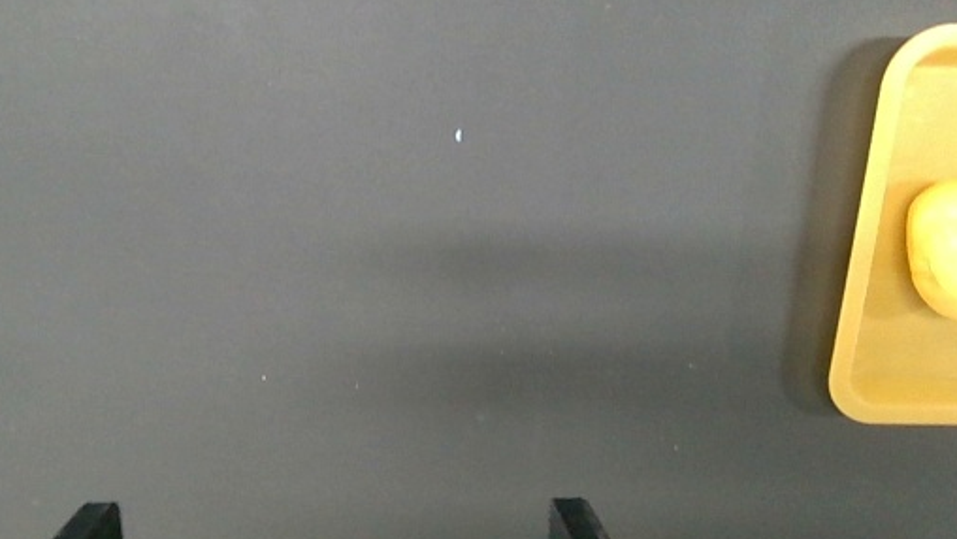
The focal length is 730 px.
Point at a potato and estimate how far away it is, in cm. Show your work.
Pixel: (950, 245)
Edge pixels: (943, 181), (943, 315)
Size in the image = 315 - 181 = 134 px
Actual size ≈ 8.6 cm
Depth = focal length × actual size / size in the image = 730 × 8.6 / 134 = 46.9 cm
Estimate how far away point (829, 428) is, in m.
0.536
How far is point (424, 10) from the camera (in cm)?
46.2
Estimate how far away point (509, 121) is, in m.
0.480
